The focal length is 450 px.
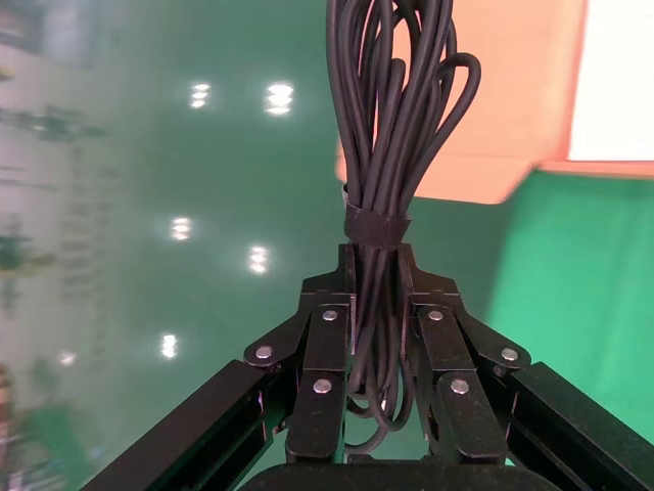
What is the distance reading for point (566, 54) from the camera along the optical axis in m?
0.371

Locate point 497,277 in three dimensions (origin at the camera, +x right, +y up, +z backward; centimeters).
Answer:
(16.8, -3.2, -42.8)

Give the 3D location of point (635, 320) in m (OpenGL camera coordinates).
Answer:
(0.255, -0.062, -0.351)

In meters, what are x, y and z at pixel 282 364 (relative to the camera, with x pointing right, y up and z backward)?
(-0.011, -0.029, -0.107)

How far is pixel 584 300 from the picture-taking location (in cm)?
37.5

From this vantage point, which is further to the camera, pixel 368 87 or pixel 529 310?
pixel 529 310

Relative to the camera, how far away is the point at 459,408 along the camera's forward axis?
8.7cm

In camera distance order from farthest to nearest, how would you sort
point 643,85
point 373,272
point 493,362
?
1. point 643,85
2. point 373,272
3. point 493,362

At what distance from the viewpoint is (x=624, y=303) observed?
35.5cm

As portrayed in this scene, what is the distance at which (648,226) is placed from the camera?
1.127 feet

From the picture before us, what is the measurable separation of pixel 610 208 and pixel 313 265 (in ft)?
1.197

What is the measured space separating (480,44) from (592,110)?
0.377ft

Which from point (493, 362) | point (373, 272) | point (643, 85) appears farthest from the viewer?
point (643, 85)

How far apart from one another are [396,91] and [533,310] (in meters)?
0.336

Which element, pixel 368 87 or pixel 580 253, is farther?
pixel 580 253

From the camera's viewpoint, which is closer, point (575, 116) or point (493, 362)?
point (493, 362)

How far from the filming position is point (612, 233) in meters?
0.360

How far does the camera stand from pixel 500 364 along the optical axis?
0.103 m

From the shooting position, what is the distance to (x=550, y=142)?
1.245 feet

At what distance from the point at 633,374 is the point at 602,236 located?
0.117 metres

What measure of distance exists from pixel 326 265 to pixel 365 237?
1.471 feet

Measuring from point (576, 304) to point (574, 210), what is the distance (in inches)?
3.27

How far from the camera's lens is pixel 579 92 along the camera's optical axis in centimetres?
37.3
